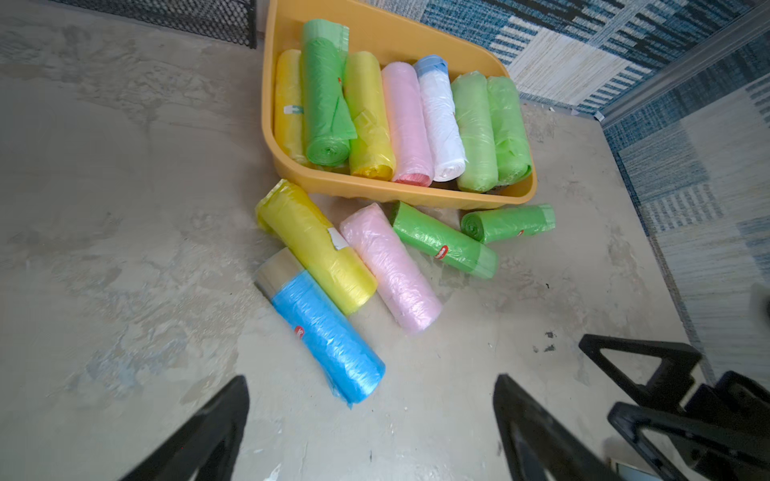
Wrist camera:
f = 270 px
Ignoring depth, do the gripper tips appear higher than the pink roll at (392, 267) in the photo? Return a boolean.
false

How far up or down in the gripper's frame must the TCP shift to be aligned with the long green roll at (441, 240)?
down 6.0 cm

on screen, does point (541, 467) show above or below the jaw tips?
below

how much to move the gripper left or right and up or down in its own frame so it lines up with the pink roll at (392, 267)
right 2.0 cm; down 6.5 cm

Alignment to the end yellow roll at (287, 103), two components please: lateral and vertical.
left 8.9 cm; up 7.5 cm

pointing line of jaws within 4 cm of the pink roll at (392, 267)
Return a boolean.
false

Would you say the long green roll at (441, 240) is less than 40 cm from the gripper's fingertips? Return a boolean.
true

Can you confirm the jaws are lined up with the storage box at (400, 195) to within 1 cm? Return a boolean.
false

